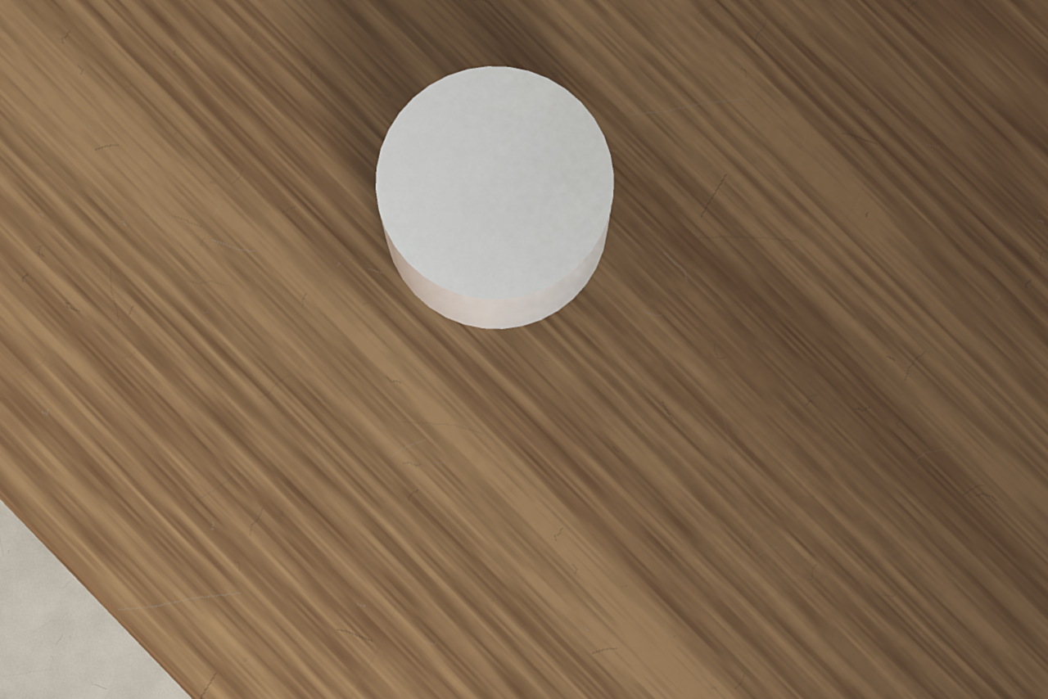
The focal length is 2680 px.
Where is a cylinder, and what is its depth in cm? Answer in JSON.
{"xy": [495, 196], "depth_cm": 61.0}
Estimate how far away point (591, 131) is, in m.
0.612
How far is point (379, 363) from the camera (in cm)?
64.6
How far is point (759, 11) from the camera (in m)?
0.660
